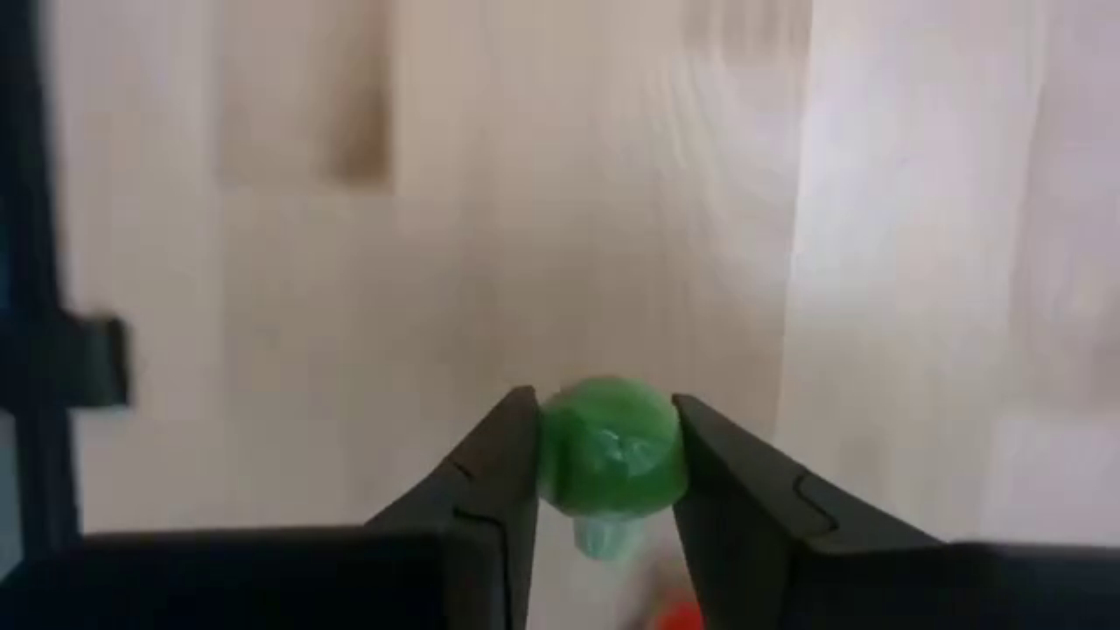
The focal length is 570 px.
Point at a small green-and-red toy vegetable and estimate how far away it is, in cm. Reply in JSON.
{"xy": [604, 452], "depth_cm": 8.8}
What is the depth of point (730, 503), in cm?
7.4
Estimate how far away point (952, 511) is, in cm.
12.8
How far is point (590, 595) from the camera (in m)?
0.141
